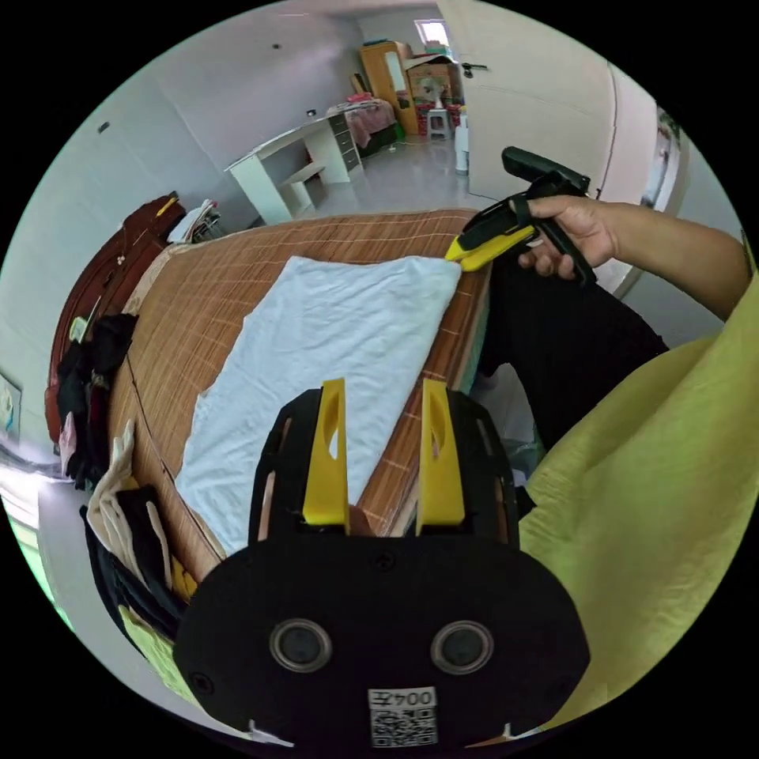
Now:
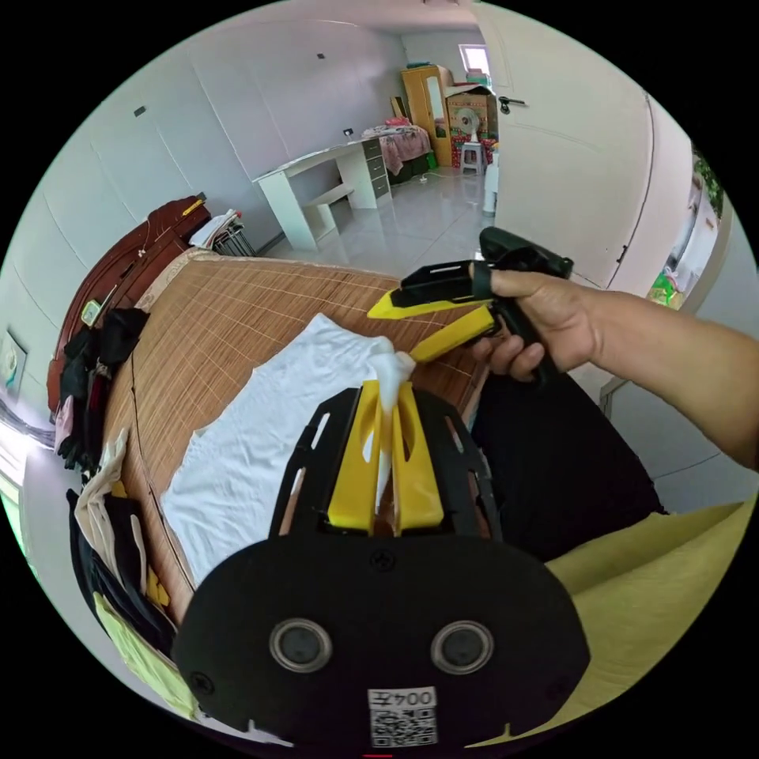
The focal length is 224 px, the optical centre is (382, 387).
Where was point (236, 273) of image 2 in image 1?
[226, 247]
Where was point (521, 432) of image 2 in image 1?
[532, 309]
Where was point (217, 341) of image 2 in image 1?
[218, 303]
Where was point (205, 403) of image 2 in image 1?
[216, 357]
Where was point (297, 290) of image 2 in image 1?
[296, 240]
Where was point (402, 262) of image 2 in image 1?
hidden
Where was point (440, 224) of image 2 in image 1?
[416, 187]
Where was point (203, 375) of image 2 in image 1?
[209, 335]
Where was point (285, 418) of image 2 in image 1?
[307, 335]
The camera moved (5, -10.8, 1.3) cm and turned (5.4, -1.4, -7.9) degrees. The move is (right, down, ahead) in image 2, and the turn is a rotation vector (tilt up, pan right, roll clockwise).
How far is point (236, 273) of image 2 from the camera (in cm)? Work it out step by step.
Match in image 1: (226, 247)
Lens distortion: too large to triangulate
Depth ≈ 65.5 cm
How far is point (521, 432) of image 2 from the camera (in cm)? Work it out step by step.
Match in image 1: (532, 309)
Lens distortion: too large to triangulate
Depth ≈ 24.1 cm
